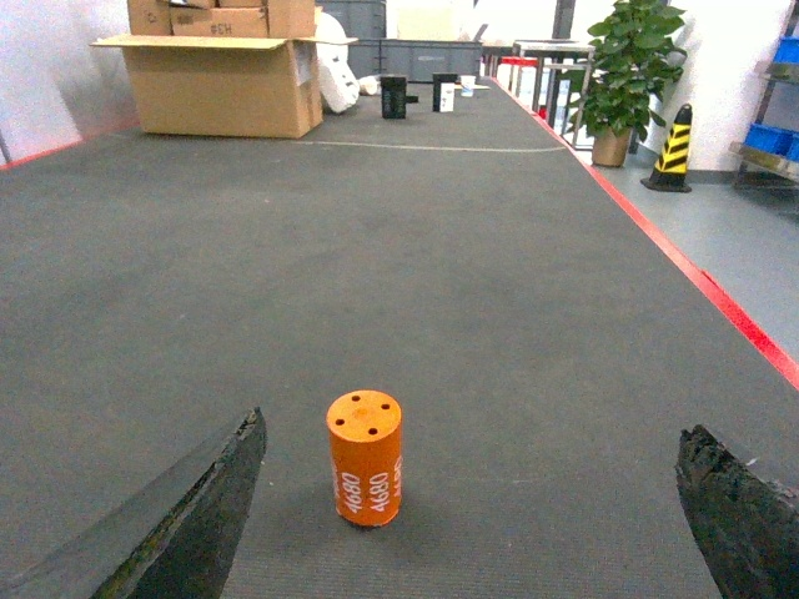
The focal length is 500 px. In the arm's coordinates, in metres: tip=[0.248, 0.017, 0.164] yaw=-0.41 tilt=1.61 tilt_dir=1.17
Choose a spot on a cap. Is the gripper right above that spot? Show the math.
Cap: at (365, 458)
Where the gripper would land: below the image
Error right in the image ≈ -0.035 m
Error up in the image ≈ 0.136 m
Image right, in the arm's axes = (cos(yaw), sin(yaw)) = (cos(-0.41), sin(-0.41)) = (0.917, -0.399)
Image up, in the arm's axes = (-sin(yaw), cos(yaw)) = (0.399, 0.917)
Move = error right × image right + error up × image up = -0.035 × (0.917, -0.399) + 0.136 × (0.399, 0.917) = (0.022, 0.139) m
Goal = tip + move = (0.248, 0.017) + (0.022, 0.139) = (0.270, 0.156) m
Distance to move = √(0.022² + 0.139²) = 0.141 m
Lined up (within 0.02 m)? 0.141 ≥ 0.02, so no
